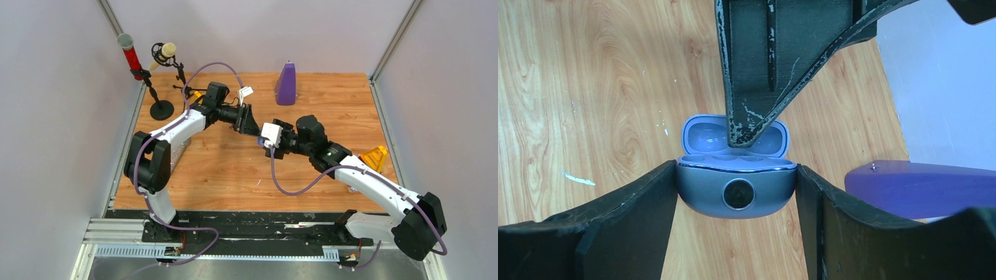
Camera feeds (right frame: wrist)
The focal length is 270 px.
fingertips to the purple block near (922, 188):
338 millimetres
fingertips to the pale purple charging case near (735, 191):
22 millimetres
